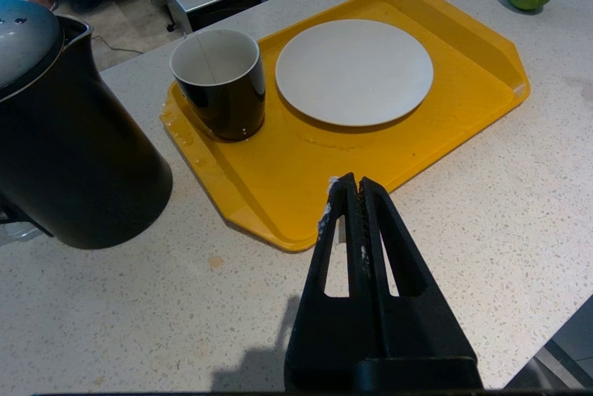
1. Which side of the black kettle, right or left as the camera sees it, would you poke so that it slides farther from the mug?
Right
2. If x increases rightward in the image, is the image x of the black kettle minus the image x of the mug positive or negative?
Negative
